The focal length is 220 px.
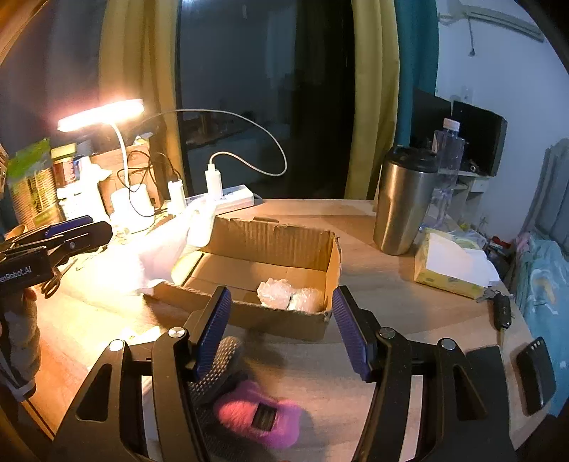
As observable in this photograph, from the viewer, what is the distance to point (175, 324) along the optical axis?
0.23 metres

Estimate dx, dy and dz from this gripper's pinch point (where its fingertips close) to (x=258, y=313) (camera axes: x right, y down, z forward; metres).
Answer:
(-0.022, 0.039, 0.064)

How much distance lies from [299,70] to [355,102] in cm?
25.5

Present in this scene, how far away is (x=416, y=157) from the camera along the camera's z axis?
24.9 centimetres

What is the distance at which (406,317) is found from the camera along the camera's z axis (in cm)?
23.2

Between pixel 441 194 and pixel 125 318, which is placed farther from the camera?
pixel 441 194

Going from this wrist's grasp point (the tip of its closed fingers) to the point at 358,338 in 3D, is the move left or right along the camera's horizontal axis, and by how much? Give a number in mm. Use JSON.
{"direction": "right", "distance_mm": 29}

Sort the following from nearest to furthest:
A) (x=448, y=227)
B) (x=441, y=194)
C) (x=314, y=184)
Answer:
1. (x=441, y=194)
2. (x=448, y=227)
3. (x=314, y=184)

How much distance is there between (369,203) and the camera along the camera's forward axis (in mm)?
483

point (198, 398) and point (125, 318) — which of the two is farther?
point (125, 318)

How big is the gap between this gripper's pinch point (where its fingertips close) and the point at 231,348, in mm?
70

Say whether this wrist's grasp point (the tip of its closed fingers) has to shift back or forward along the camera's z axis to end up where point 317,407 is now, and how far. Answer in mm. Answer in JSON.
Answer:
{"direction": "forward", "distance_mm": 27}

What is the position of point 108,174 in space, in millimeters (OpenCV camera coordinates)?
(-400, -134, 379)

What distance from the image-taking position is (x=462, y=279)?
0.721 feet

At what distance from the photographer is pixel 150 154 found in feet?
1.37

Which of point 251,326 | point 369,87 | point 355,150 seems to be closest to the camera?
point 251,326

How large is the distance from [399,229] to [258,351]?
0.26 meters

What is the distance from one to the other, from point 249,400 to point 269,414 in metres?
0.02

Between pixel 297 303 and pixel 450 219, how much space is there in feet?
1.51

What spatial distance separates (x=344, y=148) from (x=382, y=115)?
0.24 metres

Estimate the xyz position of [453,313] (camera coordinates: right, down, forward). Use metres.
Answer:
(0.242, 0.114, 0.221)

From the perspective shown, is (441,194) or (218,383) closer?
(218,383)

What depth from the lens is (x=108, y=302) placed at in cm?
24.4

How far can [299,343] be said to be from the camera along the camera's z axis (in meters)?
0.22

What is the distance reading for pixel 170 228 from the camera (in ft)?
0.76

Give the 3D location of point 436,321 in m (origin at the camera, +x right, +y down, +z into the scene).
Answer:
(0.205, 0.118, 0.218)

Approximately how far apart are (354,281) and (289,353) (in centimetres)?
14.0
